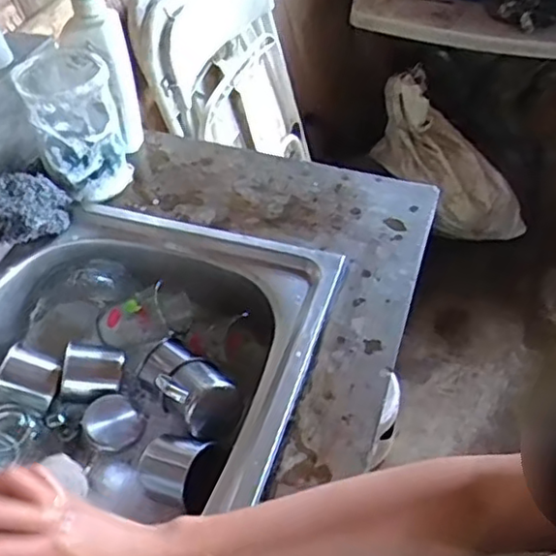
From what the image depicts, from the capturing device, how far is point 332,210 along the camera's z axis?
0.783m

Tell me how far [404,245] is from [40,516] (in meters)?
0.491

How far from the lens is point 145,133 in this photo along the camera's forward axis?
898 millimetres

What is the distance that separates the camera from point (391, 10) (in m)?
1.701

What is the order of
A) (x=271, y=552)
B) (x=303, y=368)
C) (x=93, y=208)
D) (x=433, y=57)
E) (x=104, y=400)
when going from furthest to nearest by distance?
(x=433, y=57) > (x=93, y=208) > (x=104, y=400) > (x=303, y=368) > (x=271, y=552)

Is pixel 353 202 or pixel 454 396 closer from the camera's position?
pixel 353 202

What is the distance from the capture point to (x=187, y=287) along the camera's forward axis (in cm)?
76.6

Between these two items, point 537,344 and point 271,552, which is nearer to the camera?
point 271,552

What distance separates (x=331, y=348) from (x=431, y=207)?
0.796 feet

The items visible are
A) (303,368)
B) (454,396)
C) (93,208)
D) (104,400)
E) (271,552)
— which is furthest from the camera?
(454,396)

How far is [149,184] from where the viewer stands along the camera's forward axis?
84.5 centimetres

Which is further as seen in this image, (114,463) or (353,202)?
(353,202)

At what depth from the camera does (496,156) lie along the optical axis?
215.7 centimetres

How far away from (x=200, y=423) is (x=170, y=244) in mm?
222

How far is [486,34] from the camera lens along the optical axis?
1634mm

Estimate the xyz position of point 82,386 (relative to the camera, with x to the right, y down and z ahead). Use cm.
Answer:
(-21.3, 11.9, 70.7)

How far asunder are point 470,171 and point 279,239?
4.016 feet

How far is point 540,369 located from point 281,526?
1.438m

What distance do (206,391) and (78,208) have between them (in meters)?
0.288

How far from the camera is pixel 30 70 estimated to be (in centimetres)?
75.5

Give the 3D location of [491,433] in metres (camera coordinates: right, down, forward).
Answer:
(0.532, 0.387, 1.574)

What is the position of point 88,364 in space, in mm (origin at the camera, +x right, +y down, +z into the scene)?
(-209, 96, 713)

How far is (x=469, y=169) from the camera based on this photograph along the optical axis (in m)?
1.805
